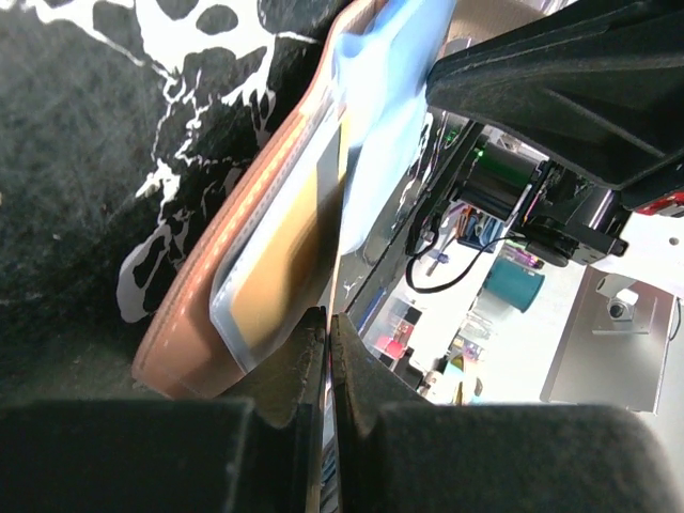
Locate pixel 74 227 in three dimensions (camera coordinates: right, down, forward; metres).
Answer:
(-0.040, -0.004, 0.068)

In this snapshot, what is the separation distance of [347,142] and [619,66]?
0.081 metres

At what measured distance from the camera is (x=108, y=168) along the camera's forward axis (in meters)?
0.068

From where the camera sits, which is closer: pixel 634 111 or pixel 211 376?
pixel 211 376

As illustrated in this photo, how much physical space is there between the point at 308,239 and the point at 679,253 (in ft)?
1.217

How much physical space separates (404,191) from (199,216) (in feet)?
0.652

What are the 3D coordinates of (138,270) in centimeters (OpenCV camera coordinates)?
(-3.9, 0.3, 8.7)

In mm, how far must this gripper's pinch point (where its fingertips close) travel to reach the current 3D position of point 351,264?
101

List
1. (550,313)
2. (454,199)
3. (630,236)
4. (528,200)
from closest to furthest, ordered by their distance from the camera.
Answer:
(630,236) < (528,200) < (454,199) < (550,313)

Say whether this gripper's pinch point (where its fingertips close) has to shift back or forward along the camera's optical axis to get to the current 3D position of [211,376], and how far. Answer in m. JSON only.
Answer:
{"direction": "back", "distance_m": 0.047}

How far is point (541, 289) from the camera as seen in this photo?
2596 mm

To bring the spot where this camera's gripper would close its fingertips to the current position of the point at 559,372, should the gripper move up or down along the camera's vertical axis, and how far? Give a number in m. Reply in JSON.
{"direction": "down", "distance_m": 0.211}

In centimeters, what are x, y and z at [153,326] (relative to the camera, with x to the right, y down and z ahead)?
(-3.3, 1.2, 8.0)

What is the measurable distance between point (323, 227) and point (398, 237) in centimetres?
24.4

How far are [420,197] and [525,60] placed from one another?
0.726 ft

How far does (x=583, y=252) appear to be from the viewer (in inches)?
15.59

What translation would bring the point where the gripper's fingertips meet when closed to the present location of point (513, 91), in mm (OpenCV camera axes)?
(63, -75, 7)

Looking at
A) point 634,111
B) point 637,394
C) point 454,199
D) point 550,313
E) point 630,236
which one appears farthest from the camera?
point 550,313

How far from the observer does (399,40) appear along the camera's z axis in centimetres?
12.7

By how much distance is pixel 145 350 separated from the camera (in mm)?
79

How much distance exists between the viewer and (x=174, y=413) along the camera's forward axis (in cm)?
3.3

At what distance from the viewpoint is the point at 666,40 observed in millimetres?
124

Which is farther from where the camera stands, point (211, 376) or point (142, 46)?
point (211, 376)

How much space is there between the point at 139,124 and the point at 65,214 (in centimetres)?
1.7

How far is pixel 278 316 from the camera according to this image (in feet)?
0.391

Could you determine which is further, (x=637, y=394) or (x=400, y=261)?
(x=637, y=394)

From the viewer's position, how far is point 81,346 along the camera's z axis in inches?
3.24
